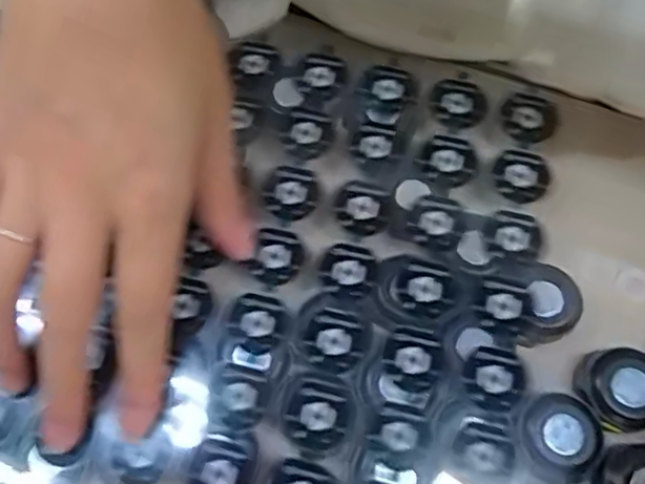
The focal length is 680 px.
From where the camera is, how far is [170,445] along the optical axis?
0.235 m

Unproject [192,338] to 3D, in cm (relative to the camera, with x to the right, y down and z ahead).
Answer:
(-4.8, 3.6, 24.8)

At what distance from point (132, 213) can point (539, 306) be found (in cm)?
15.2

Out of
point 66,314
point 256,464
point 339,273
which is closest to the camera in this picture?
point 66,314

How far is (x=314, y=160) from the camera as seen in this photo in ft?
0.905

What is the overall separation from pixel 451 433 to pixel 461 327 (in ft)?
0.126

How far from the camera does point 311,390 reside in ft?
0.805

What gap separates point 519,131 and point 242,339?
0.462ft

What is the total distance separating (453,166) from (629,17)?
0.083 meters

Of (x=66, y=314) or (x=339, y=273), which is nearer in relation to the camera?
(x=66, y=314)

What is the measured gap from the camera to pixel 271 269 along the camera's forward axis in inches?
10.20

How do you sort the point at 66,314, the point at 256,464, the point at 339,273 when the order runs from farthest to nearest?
1. the point at 339,273
2. the point at 256,464
3. the point at 66,314

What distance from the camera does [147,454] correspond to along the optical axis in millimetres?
233

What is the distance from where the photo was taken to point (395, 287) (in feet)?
0.847

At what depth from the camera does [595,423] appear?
0.813ft

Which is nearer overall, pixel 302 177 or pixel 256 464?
pixel 256 464

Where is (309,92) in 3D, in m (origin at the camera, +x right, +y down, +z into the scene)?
(-0.006, -0.063, 0.287)

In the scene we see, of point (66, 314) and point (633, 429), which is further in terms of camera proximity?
point (633, 429)

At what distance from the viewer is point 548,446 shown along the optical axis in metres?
0.244

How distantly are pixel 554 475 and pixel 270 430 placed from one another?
9.8 centimetres

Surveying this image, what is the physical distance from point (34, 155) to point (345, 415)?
0.137m

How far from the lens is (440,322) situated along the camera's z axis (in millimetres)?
258

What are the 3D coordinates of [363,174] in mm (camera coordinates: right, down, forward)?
(16, -27, 275)
